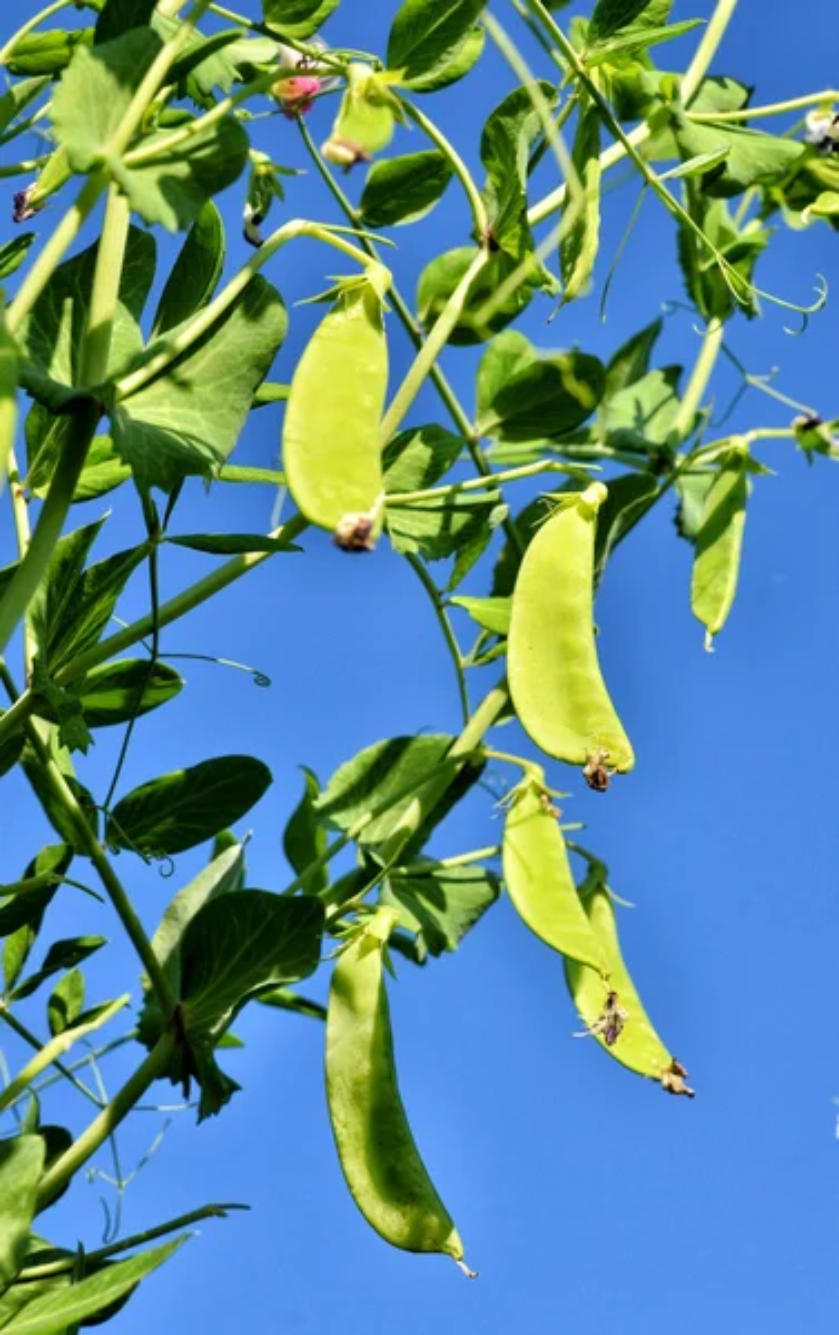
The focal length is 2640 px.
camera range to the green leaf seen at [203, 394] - 21.4 in
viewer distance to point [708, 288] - 29.7 in
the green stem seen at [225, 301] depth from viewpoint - 20.3 in
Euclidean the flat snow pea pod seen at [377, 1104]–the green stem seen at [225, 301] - 7.1 in
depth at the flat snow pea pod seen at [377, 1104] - 22.6 in
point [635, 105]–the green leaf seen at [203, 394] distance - 6.9 in
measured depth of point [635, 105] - 26.0 in
